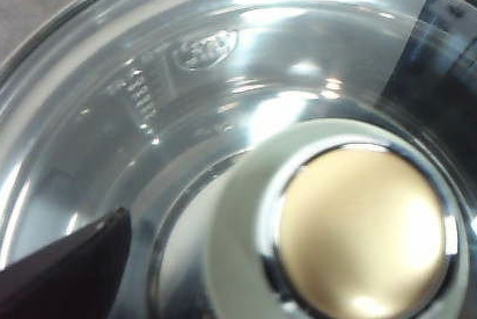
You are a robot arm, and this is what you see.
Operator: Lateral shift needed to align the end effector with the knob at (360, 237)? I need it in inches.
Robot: right by 0.5
